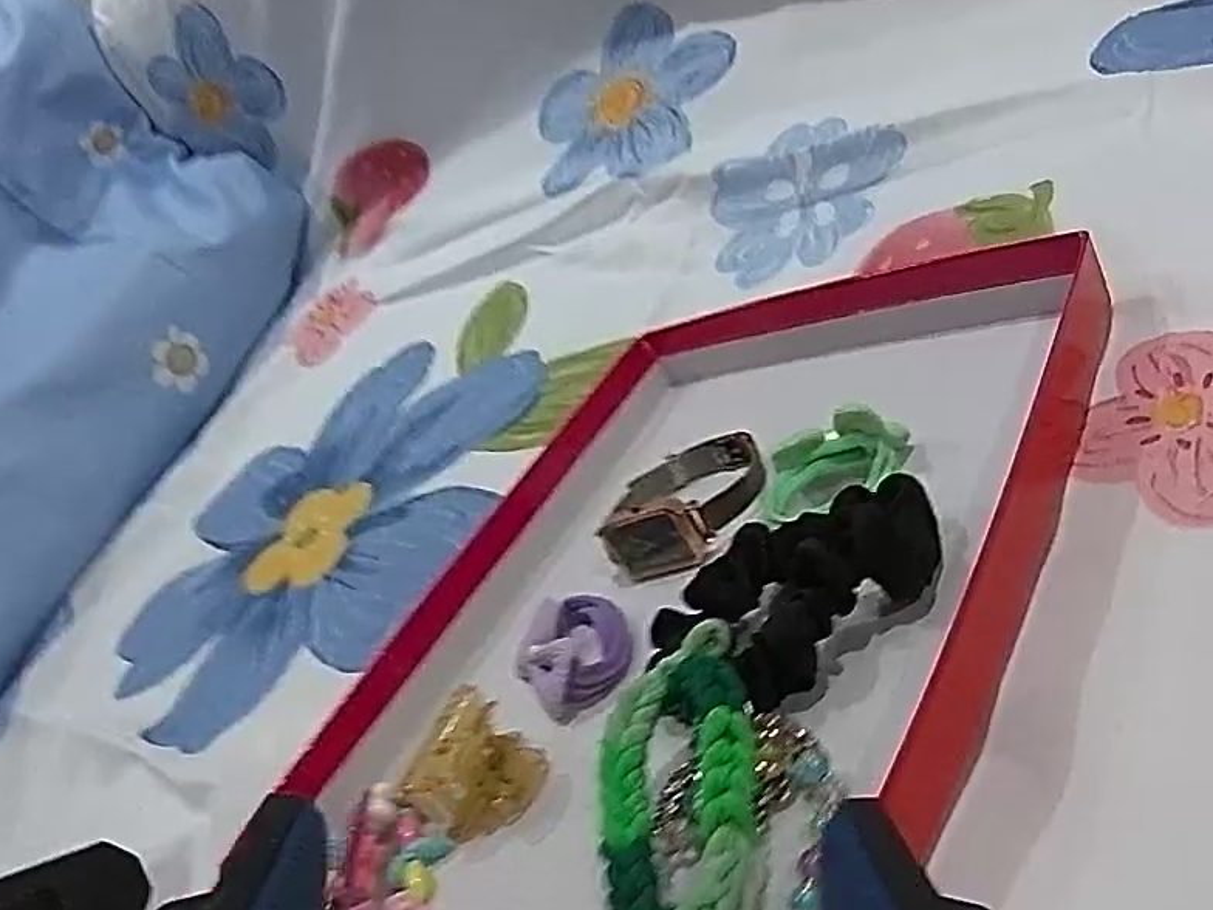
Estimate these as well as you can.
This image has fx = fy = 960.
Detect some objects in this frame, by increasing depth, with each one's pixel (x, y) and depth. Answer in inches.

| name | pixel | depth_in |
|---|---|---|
| black scrunchie | [817, 564] | 9.3 |
| gold hair claw clip | [469, 779] | 10.6 |
| purple hair tie | [574, 652] | 11.6 |
| wristwatch | [652, 533] | 12.5 |

